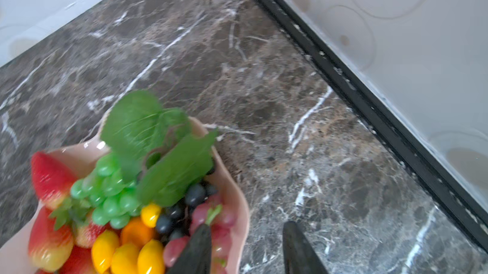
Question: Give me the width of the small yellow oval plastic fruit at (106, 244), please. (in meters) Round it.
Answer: 0.02 m

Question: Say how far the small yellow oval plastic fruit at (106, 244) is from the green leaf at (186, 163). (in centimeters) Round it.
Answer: 14 cm

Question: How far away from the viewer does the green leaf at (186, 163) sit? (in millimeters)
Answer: 158 mm

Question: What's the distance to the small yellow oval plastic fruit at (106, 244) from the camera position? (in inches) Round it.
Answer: 8 in

